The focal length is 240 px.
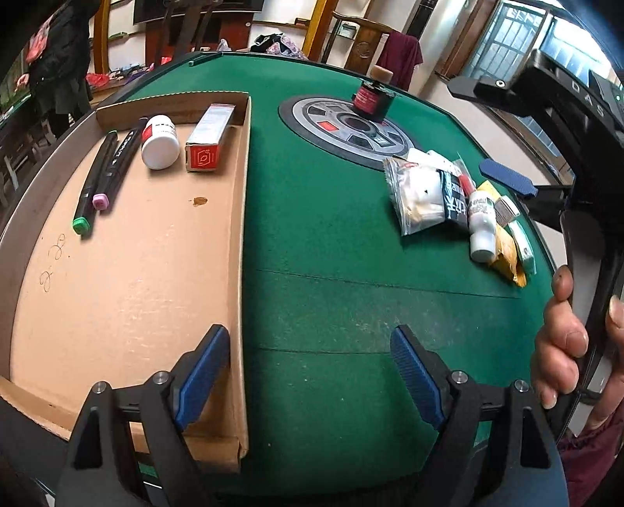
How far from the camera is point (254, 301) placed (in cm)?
13.6

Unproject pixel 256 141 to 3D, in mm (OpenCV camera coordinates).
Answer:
(-57, -126, 222)

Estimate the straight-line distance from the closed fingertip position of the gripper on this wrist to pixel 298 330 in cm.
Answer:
0.9

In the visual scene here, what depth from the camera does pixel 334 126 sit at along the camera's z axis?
10.96 inches

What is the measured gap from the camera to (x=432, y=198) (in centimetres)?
17.9

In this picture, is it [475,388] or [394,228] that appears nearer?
[475,388]

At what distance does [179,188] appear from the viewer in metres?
0.162

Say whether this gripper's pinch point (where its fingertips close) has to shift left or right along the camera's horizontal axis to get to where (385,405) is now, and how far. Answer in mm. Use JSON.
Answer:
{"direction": "right", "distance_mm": 45}

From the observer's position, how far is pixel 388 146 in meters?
0.289

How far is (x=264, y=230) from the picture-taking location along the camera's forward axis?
6.48 inches

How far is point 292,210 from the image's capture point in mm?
182

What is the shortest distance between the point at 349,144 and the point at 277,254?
0.185m

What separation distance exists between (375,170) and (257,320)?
203mm

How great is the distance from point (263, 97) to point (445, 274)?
1.104ft

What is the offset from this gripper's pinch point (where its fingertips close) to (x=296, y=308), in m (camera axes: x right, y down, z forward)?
(-0.008, -0.008, 0.010)

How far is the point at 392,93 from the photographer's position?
291 mm

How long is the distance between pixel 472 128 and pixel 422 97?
710 millimetres

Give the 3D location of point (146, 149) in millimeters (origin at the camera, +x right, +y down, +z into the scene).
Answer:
(-134, -93, 146)

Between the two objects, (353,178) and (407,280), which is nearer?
(407,280)

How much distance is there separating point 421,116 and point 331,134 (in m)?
0.366

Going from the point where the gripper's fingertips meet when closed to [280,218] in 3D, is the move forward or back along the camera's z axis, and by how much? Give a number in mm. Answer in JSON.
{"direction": "forward", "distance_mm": 44}

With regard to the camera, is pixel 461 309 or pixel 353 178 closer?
pixel 461 309

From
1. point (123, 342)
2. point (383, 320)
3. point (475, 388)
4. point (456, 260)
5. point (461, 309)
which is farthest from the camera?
point (456, 260)

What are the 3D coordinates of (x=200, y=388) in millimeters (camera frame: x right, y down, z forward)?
(-42, 48, 75)

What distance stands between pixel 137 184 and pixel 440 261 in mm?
272

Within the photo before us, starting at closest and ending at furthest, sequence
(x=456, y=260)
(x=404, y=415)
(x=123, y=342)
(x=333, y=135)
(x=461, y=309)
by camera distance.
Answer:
(x=123, y=342)
(x=404, y=415)
(x=461, y=309)
(x=456, y=260)
(x=333, y=135)

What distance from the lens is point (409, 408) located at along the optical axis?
121mm
